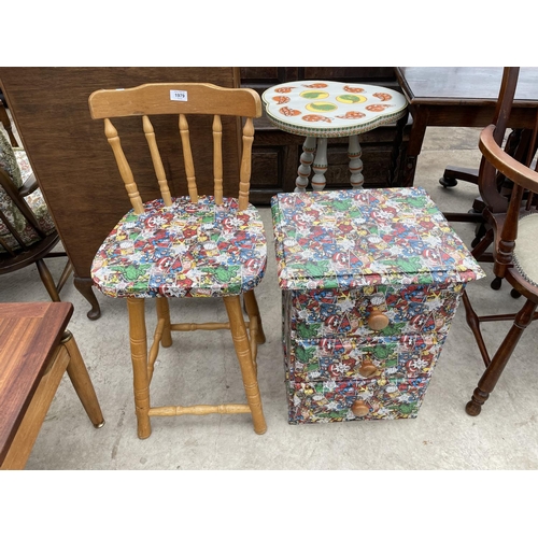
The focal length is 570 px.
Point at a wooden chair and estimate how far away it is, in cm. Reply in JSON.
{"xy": [186, 241], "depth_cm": 133.2}
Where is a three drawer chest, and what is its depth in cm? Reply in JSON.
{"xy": [364, 299], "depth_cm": 123.5}
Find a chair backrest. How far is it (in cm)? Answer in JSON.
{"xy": [179, 107], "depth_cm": 133.2}
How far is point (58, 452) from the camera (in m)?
1.51
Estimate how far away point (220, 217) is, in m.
1.41
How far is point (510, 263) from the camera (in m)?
1.37
